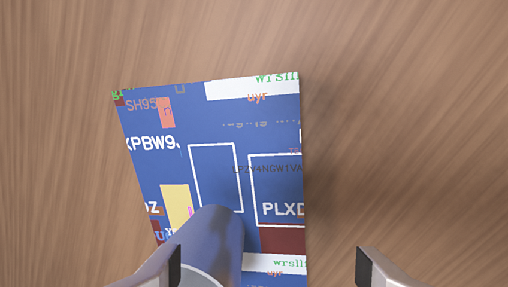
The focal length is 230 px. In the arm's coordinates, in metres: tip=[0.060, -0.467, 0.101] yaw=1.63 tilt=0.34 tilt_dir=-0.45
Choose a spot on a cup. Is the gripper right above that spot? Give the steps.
Cup: pixel (211, 247)
Spot straight below the gripper: (280, 176)
Offset right in the image ≈ -0.045 m
Offset up in the image ≈ -0.031 m
Image right, in the arm's axes = (cos(yaw), sin(yaw)) = (cos(1.63), sin(1.63)) = (-0.059, 0.998)
Image up, in the arm's axes = (-sin(yaw), cos(yaw)) = (-0.998, -0.059)
Move = offset right · image right + offset up · image up = -0.045 · (-0.059, 0.998) + (-0.031) · (-0.998, -0.059) = (0.034, -0.043) m
New position = tip + move = (0.060, -0.467) + (0.034, -0.043) = (0.094, -0.510) m
Length of the move = √(0.034² + (-0.043)²) = 0.055 m
Lined up (within 0.02 m)? 0.055 ≥ 0.02, so no
